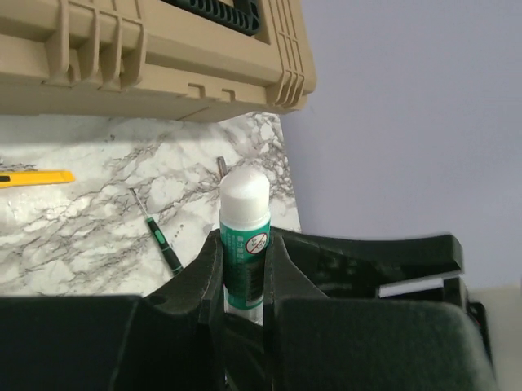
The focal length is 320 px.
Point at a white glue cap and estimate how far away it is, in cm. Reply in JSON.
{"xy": [245, 186], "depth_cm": 10.8}
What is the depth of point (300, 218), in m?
0.851
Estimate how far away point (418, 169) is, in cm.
67.7
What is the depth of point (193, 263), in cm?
10.0
